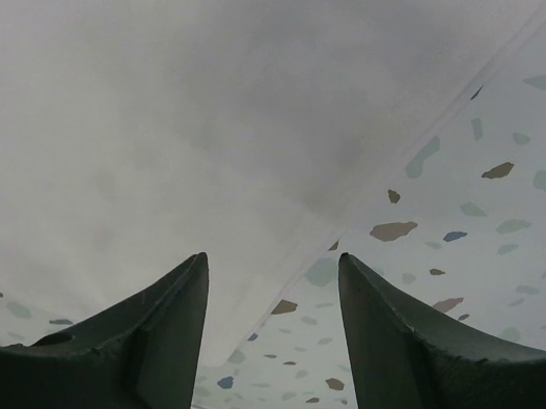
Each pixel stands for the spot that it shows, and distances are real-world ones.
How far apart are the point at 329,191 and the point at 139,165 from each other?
8.7 centimetres

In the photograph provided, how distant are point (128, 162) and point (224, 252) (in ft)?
0.23

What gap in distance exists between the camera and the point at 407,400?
0.230ft

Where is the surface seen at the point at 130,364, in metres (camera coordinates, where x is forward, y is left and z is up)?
(0.069, 0.024, -0.027)

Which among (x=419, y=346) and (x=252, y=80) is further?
(x=252, y=80)

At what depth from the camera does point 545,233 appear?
19.9 cm

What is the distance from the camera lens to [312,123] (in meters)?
0.17

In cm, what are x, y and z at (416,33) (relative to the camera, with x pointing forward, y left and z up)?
(14.2, -5.0, 6.0)

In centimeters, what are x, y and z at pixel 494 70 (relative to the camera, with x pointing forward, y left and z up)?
(14.9, -8.1, 4.9)

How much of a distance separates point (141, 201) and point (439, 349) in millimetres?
165

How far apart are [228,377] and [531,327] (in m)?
0.21

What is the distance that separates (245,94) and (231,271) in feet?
0.35

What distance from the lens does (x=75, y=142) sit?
0.18 m

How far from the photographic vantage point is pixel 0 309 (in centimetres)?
26.6

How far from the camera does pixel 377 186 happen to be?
0.19m

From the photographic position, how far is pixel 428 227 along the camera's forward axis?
0.661 feet

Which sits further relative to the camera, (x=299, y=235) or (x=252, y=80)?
(x=299, y=235)

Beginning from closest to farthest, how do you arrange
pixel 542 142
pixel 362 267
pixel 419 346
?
pixel 419 346 < pixel 362 267 < pixel 542 142

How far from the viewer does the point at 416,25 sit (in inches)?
5.53

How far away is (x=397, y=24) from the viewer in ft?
0.46

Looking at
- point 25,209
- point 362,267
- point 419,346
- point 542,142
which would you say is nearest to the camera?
point 419,346

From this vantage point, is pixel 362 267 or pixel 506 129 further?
pixel 506 129

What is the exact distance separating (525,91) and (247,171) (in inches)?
4.54
